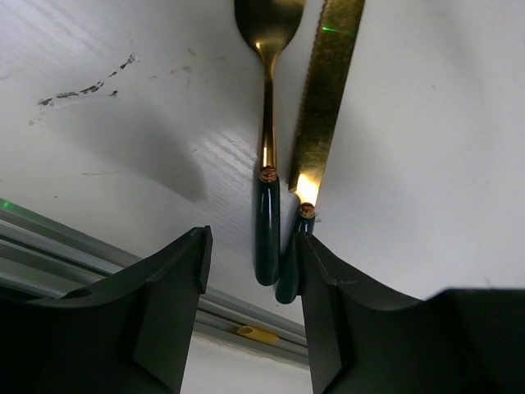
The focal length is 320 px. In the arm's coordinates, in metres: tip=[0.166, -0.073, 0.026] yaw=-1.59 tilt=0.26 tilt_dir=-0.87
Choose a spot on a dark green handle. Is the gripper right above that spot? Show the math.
Dark green handle: at (268, 207)
Going straight down, the gripper lands at: (243, 207)
Error right in the image ≈ 0.011 m
Error up in the image ≈ 0.005 m
Image right, in the arm's axes = (cos(yaw), sin(yaw)) = (cos(-1.59), sin(-1.59)) = (-0.019, -1.000)
Image up, in the arm's axes = (-sin(yaw), cos(yaw)) = (1.000, -0.019)
Move = error right × image right + error up × image up = 0.011 × (-0.019, -1.000) + 0.005 × (1.000, -0.019) = (0.005, -0.011) m
Target = tip + move = (0.166, -0.073) + (0.005, -0.011) = (0.171, -0.084) m
Distance to move = √(0.005² + (-0.011)²) = 0.012 m
Lined up (within 0.02 m)? 0.012 < 0.02, so yes
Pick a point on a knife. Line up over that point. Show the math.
Knife: at (338, 28)
Going straight down, the gripper lands at: (243, 207)
Error right in the image ≈ 0.036 m
Error up in the image ≈ 0.082 m
Image right, in the arm's axes = (cos(yaw), sin(yaw)) = (cos(-1.59), sin(-1.59)) = (-0.019, -1.000)
Image up, in the arm's axes = (-sin(yaw), cos(yaw)) = (1.000, -0.019)
Move = error right × image right + error up × image up = 0.036 × (-0.019, -1.000) + 0.082 × (1.000, -0.019) = (0.081, -0.038) m
Target = tip + move = (0.166, -0.073) + (0.081, -0.038) = (0.247, -0.111) m
Distance to move = √(0.081² + (-0.038)²) = 0.089 m
Already lined up (within 0.02 m)? 0.089 ≥ 0.02, so no
